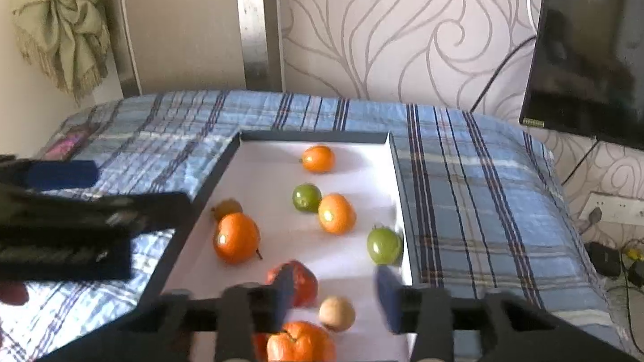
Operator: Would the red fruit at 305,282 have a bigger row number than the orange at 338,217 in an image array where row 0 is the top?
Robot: Yes.
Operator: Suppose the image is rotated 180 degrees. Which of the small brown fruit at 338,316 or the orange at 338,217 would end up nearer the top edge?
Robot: The small brown fruit.
